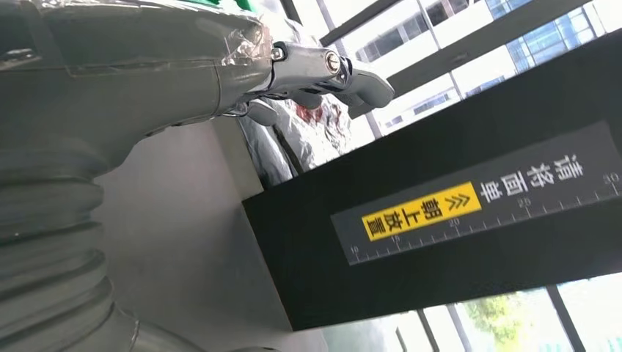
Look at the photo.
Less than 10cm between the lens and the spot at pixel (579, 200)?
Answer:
no
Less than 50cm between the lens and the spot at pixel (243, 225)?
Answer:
yes
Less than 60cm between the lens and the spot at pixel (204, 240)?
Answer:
yes
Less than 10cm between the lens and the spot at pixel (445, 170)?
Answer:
no
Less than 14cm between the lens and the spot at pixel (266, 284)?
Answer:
no
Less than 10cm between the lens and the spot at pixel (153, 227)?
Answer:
no
